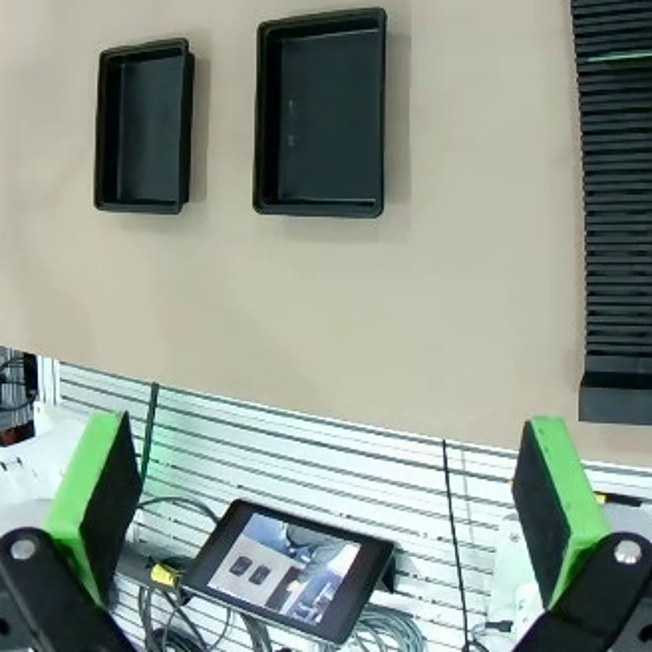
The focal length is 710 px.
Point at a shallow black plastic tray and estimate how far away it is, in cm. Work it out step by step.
Pixel: (323, 64)
Endpoints: (318, 215), (321, 14)
Apparent size = √((321 - 318)² + (215 - 14)²) = 201 px
True size ≈ 19.0 cm
Distance = focal length × true size / apparent size = 710 × 19.0 / 201 = 67.1 cm
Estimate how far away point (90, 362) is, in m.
0.875
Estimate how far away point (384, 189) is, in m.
0.622
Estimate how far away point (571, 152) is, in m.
0.560
